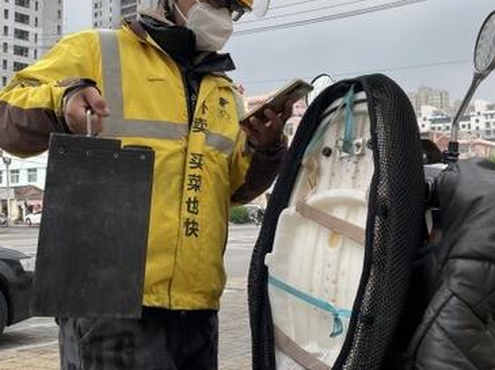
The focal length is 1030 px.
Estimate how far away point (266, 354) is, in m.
1.999
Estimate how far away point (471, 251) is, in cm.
174.5
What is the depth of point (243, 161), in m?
2.291
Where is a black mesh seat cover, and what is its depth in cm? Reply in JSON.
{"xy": [379, 256], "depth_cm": 181.2}
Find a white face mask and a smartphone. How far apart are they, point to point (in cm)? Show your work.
White face mask: pixel (208, 25), depth ≈ 226.2 cm
Smartphone: pixel (281, 99), depth ≈ 209.0 cm
Difference in the image plane ≈ 23.6 cm
Depth difference = 226.2 - 209.0 = 17.2 cm
Straight-line distance = √(difference in the image plane² + depth difference²) = √(23.6² + 17.2²) = 29.2 cm
